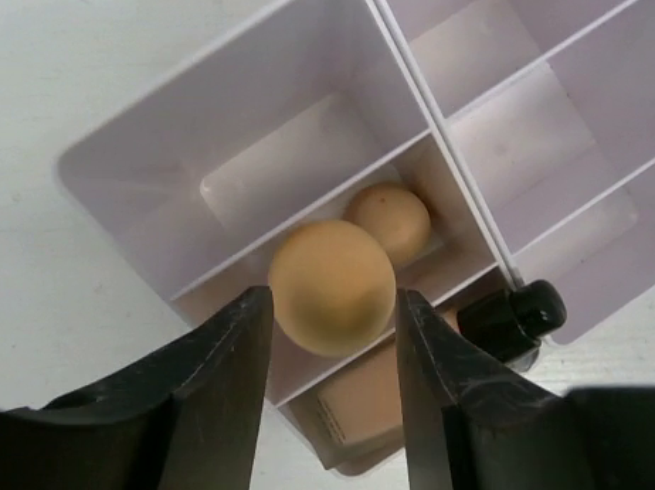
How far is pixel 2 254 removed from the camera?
28.4 centimetres

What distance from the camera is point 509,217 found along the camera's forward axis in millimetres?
269

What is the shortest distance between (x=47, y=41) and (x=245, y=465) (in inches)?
9.63

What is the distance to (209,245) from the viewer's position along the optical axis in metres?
0.231

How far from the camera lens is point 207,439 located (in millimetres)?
91

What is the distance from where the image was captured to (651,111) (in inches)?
8.43

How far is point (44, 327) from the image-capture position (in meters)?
0.286

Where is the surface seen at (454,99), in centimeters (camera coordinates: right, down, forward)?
(6.2, -7.1, 26.9)

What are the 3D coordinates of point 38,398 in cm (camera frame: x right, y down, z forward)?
(-14.7, 7.8, 28.9)

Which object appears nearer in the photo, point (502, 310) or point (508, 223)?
point (502, 310)

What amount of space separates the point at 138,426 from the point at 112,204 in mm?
112

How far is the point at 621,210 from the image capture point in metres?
0.274

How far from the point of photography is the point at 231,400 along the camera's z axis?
10.6 centimetres

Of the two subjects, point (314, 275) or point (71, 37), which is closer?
point (314, 275)

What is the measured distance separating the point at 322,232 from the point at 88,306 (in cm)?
17.1

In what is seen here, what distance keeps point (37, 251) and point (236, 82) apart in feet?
0.573

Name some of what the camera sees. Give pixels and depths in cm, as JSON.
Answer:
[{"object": "white box", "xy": [136, 162], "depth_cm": 17.0}, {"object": "beige sponge", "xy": [329, 281], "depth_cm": 16.2}]
